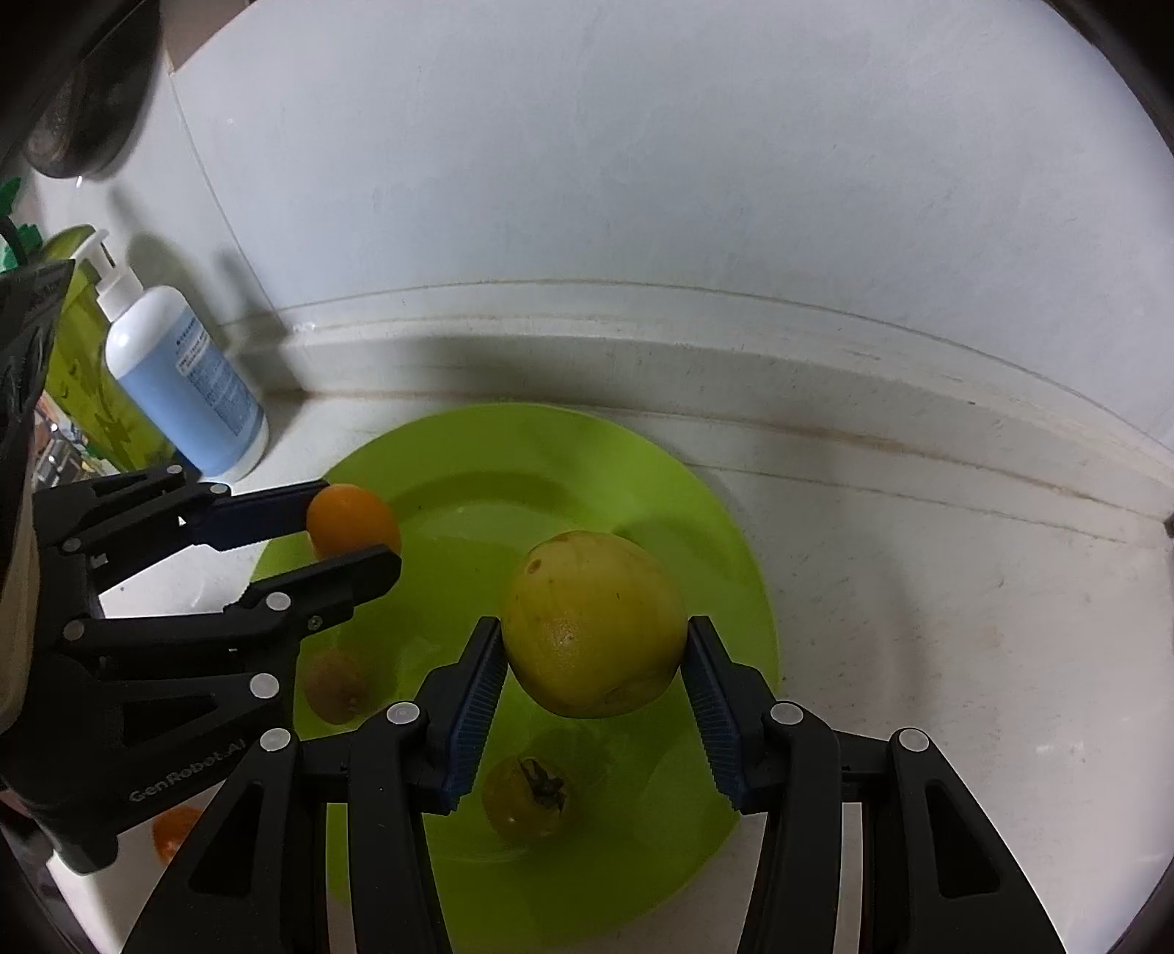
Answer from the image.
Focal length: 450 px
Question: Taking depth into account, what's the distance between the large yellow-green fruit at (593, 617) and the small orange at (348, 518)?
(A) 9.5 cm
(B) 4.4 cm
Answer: A

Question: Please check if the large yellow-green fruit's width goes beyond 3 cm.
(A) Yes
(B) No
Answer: A

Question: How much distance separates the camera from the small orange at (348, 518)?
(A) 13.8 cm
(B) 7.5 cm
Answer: A

